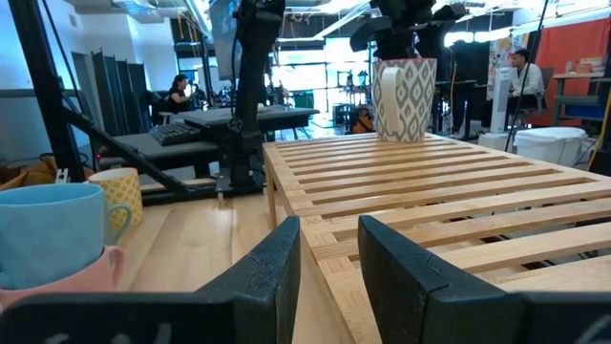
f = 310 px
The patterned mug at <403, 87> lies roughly 13.8 inches from the fingertips.
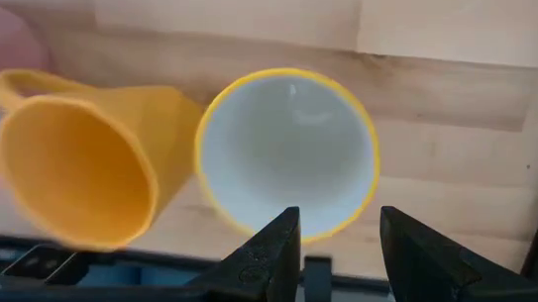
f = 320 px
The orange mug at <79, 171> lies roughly 6.5 inches from the fingertips.
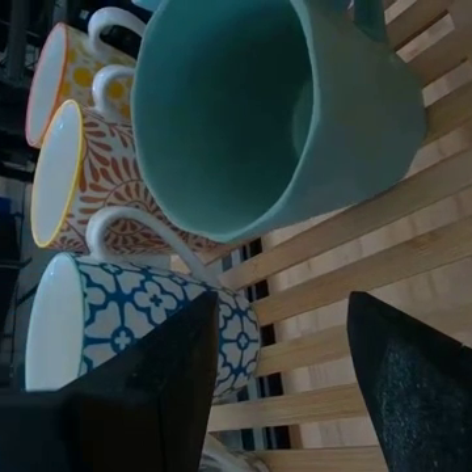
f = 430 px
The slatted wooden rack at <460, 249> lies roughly 3.7 inches from the fingertips.
